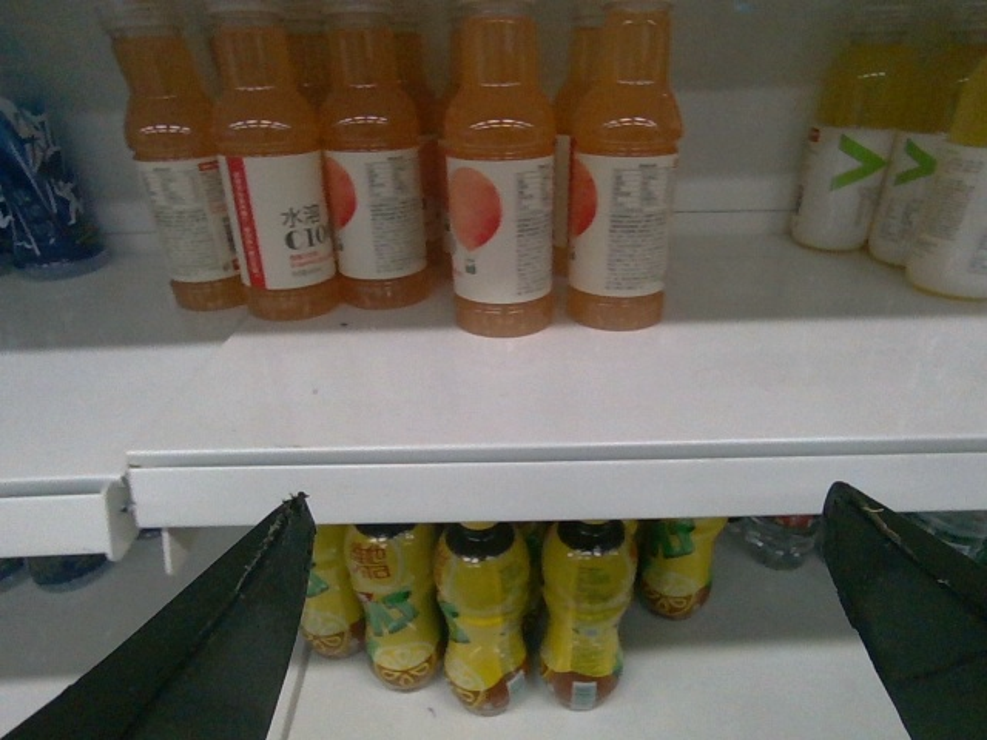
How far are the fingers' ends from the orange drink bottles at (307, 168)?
34.1 centimetres
